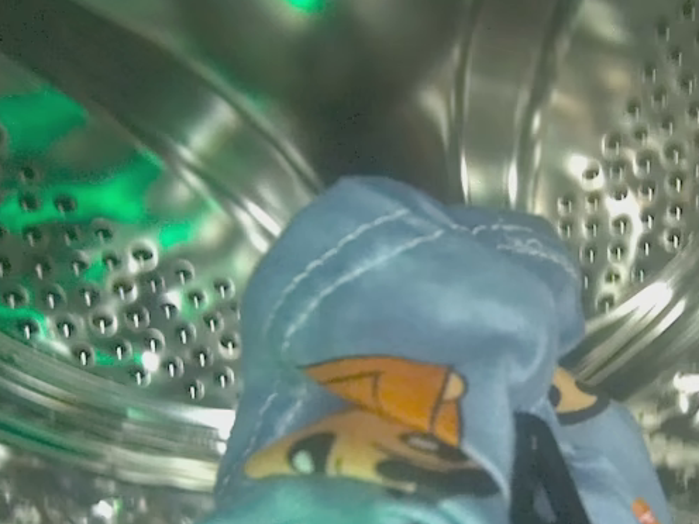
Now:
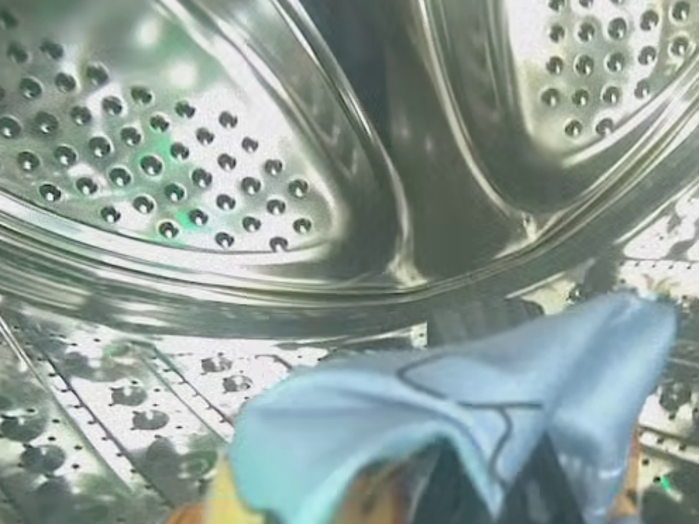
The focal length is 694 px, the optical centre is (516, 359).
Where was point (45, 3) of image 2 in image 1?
[98, 189]
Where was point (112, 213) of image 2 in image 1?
[139, 373]
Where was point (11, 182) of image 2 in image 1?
[49, 346]
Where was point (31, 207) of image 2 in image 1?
[65, 371]
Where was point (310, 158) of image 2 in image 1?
hidden
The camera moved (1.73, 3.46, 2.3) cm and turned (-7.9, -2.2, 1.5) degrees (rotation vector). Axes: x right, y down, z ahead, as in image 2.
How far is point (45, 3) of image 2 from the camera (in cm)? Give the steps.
Same point in image 1: (98, 189)
Lens distortion: too large to triangulate
Depth by eye: about 27.7 cm
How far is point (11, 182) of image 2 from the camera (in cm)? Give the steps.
Same point in image 1: (49, 346)
Lens distortion: too large to triangulate
Depth by eye: about 31.0 cm
